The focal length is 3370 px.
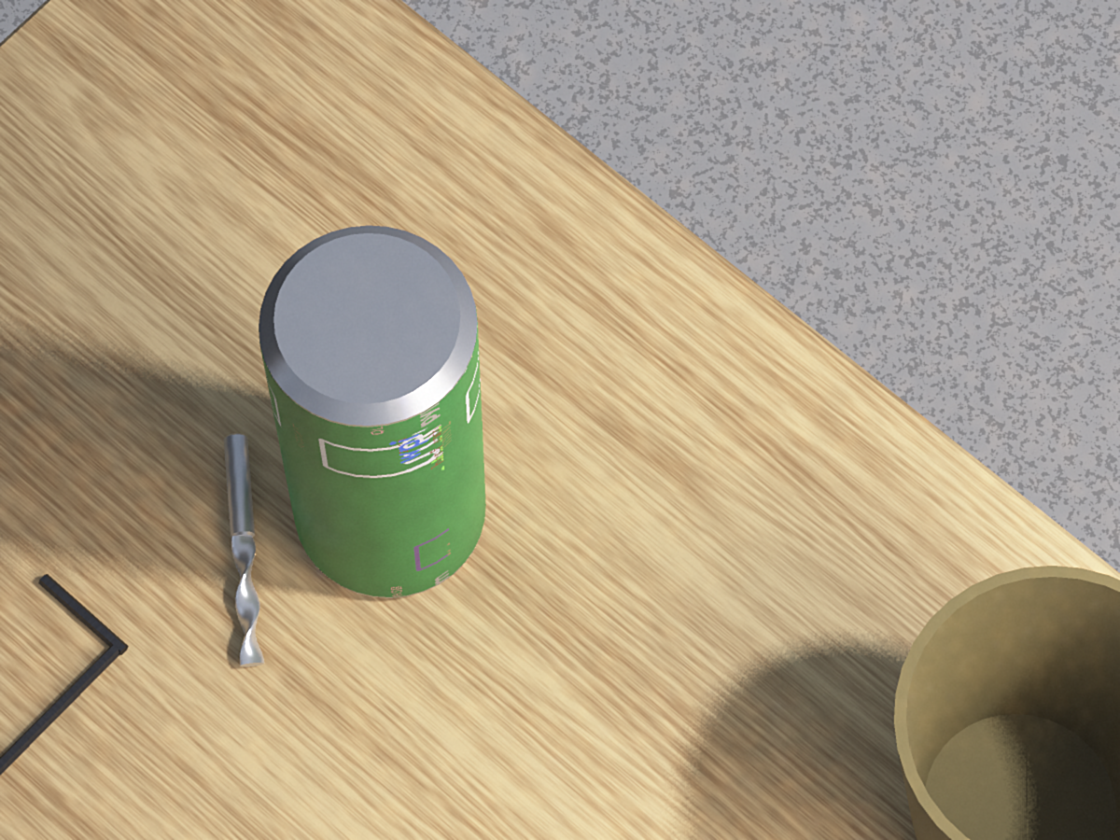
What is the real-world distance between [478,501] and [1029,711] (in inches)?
6.26

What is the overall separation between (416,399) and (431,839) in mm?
151

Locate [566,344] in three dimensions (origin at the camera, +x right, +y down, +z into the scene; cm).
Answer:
(0.2, -2.1, 95.6)

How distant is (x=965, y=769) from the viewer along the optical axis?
0.905m

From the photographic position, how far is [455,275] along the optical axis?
818 millimetres

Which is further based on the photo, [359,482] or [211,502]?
[211,502]

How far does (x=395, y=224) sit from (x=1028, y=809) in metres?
0.246

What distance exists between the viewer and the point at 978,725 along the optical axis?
0.909 metres

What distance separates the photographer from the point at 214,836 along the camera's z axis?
2.956 feet

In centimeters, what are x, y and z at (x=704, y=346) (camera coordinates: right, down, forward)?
(4.1, -2.1, 95.6)

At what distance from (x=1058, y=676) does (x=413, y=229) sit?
227mm

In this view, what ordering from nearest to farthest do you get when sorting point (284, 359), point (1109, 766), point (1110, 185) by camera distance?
1. point (284, 359)
2. point (1109, 766)
3. point (1110, 185)

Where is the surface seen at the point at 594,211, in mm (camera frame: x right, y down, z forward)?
(10, -60, 971)

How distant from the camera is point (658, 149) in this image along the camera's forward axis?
180.4 cm

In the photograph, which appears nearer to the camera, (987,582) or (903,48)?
(987,582)

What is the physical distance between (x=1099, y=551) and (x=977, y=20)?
1.021 feet

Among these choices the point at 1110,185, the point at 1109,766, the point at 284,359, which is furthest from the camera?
the point at 1110,185

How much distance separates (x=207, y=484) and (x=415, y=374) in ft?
0.492

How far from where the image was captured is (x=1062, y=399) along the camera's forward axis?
1.750 metres

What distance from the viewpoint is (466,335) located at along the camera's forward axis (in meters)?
0.812

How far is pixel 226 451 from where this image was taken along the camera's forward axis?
36.90 inches

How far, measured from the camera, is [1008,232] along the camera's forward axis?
5.860 ft

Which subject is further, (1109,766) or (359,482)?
(1109,766)
